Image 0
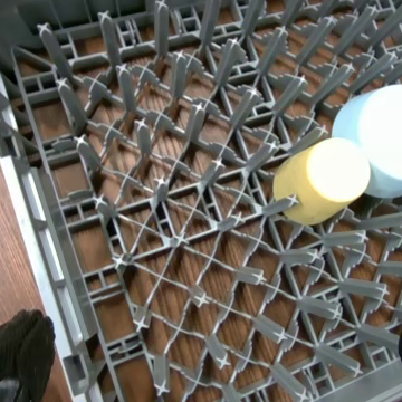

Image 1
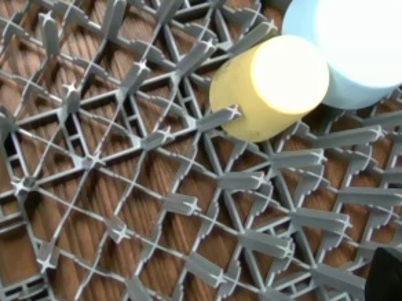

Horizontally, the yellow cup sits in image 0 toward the right.
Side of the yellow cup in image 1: right.
